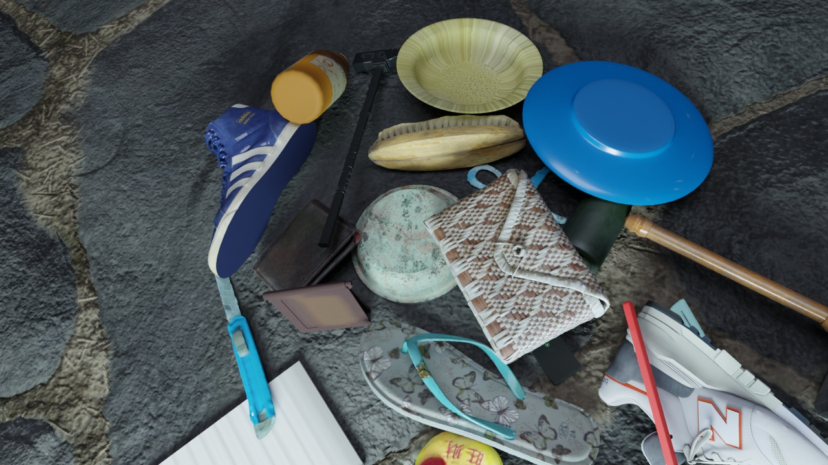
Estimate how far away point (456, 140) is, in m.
0.71
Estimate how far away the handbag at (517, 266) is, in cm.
61.9
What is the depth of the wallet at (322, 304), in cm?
64.5
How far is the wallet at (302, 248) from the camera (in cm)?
71.0
